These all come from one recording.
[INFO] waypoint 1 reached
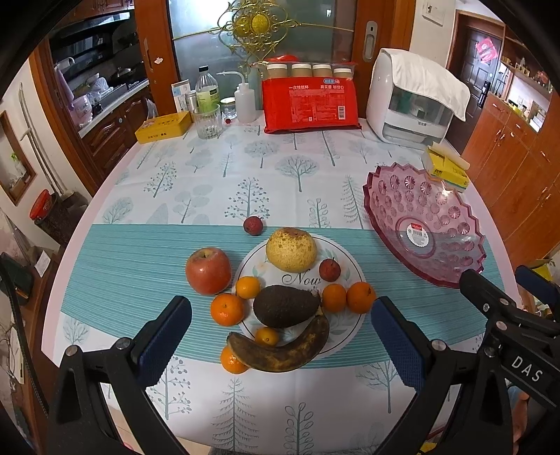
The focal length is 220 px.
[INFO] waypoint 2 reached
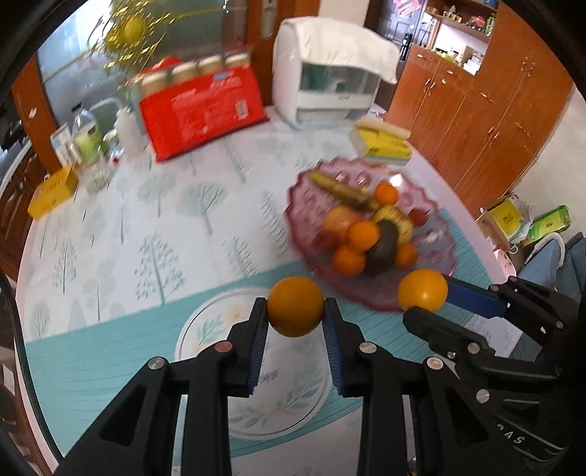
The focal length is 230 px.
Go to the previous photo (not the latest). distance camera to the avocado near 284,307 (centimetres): 24.9
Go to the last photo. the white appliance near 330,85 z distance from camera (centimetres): 42.4
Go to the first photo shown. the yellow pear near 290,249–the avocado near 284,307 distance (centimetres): 7.7
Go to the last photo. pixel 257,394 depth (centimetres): 23.1
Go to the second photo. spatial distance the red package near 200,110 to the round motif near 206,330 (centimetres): 42.2
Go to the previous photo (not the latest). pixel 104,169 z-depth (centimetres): 106.0
